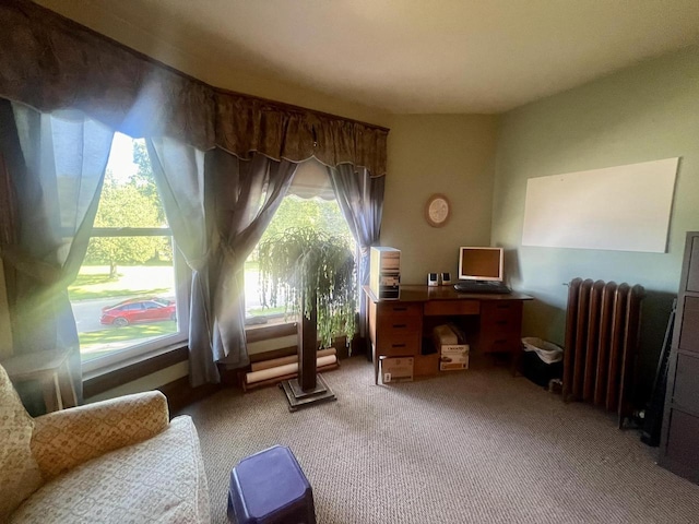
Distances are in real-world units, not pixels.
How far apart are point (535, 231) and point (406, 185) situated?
49.5 inches

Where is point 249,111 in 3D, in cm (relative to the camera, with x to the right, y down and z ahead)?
(-74, -111, 216)

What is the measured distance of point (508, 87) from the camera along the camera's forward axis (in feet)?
7.79

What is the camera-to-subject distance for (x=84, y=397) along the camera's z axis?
1.61 meters

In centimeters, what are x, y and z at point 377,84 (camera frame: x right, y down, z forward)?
(22, -140, 231)

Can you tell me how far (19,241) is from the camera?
1349 millimetres

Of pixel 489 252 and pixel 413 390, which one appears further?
pixel 489 252

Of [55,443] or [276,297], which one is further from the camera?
[276,297]

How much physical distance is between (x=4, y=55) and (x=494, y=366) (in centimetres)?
369

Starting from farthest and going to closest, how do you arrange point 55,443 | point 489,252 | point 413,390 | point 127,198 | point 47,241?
point 489,252 → point 413,390 → point 127,198 → point 47,241 → point 55,443

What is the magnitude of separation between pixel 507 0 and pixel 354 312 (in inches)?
77.8

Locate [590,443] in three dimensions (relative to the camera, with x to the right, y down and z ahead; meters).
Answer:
(1.48, 1.12, 1.80)

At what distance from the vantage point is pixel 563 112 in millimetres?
2438

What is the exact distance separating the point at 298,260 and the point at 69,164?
1.25 meters

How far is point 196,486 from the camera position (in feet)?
3.28

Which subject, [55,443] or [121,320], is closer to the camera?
[55,443]

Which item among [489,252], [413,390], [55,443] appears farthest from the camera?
[489,252]

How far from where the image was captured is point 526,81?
7.42ft

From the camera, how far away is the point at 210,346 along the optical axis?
213 centimetres

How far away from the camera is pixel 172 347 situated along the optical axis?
2.04m

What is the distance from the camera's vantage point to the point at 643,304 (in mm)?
2010

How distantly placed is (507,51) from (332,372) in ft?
8.98

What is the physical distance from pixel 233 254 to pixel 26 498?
58.4 inches
